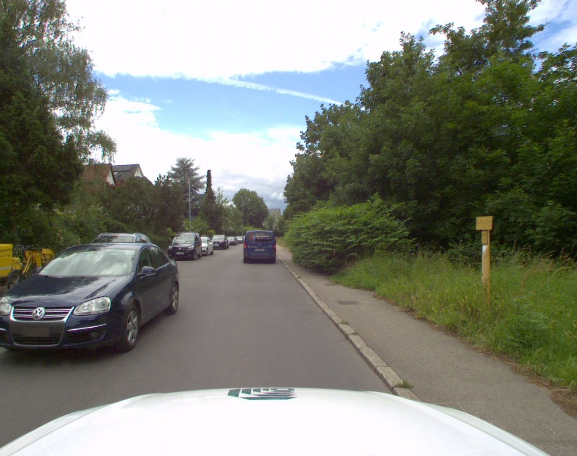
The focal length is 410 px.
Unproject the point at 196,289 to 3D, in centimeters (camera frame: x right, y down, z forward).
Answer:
(-270, 177, 1157)

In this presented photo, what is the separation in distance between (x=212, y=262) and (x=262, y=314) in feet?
53.4

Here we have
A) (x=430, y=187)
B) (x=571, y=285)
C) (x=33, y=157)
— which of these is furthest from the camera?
(x=430, y=187)

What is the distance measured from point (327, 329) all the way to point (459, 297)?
6.86ft

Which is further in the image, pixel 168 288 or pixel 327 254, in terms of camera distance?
pixel 327 254

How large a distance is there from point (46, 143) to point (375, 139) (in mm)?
12983

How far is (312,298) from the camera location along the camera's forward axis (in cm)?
1015

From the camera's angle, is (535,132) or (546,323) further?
(535,132)

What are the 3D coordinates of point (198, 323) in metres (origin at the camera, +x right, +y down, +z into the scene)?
(-1.64, 1.69, 7.16)

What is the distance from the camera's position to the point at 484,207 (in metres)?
14.8

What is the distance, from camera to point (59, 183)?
12.8m

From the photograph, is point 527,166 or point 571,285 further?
point 527,166

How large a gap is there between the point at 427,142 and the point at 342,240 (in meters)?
6.27

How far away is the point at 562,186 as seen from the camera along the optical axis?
1287cm

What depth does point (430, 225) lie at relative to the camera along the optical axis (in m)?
17.0

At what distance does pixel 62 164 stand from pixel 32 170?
3.87 ft

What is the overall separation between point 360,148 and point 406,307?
11.6m

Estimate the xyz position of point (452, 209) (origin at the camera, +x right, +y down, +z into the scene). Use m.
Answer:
(6.16, -0.69, 16.20)

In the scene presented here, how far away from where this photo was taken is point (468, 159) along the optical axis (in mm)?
15493

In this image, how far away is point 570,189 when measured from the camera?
41.6 feet

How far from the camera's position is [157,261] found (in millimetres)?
7330

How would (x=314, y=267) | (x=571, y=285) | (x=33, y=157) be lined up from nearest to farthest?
(x=571, y=285) < (x=33, y=157) < (x=314, y=267)

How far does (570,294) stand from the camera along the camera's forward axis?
600 centimetres
